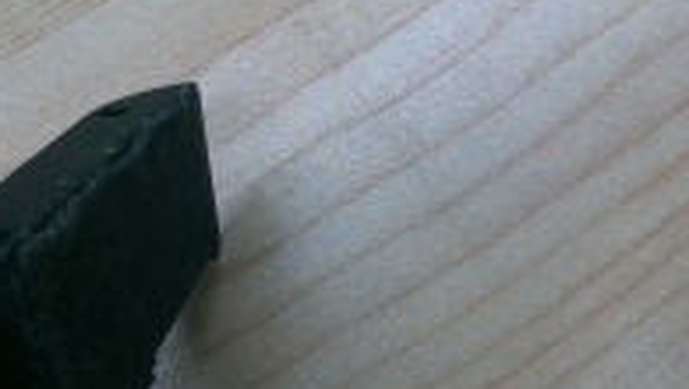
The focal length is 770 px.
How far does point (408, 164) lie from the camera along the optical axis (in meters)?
0.10

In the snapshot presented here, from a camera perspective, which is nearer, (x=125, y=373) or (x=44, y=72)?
(x=125, y=373)

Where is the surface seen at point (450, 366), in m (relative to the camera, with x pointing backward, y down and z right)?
(-0.094, 0.021, 0.013)

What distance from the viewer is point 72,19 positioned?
119 mm

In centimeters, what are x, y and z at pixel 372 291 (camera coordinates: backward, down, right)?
(-9.9, 1.2, 0.4)

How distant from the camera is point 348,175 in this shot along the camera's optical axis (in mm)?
104

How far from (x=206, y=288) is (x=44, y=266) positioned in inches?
1.48

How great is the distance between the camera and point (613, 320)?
0.09 m

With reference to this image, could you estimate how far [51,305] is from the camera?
66 mm

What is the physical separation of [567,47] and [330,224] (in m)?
0.04

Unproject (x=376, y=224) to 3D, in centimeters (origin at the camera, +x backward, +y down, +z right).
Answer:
(-10.1, 0.4, 0.4)

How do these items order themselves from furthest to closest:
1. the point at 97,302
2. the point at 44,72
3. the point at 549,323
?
the point at 44,72 → the point at 549,323 → the point at 97,302

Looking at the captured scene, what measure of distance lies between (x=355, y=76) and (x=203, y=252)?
0.03 m

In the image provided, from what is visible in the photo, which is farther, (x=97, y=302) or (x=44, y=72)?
(x=44, y=72)

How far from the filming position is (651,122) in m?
0.10

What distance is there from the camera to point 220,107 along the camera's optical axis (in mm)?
111

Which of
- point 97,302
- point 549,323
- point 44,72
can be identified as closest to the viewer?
point 97,302

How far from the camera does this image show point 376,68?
0.11 metres

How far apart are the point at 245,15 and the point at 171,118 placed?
0.04m

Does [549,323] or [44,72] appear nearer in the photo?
[549,323]

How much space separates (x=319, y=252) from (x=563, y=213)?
3.2 centimetres

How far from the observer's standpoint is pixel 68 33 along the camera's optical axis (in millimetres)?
118
